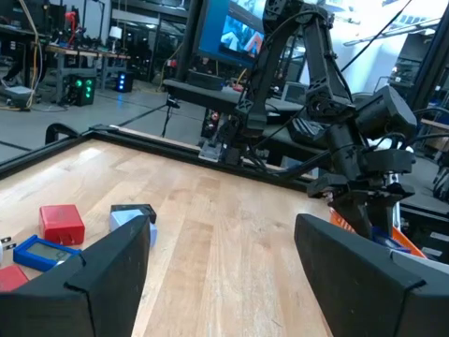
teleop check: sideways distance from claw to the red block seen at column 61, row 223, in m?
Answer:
Left: 0.171 metres
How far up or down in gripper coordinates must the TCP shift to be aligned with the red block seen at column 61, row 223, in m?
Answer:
Down: 0.128 metres
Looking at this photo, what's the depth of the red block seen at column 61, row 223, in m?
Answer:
0.366 metres
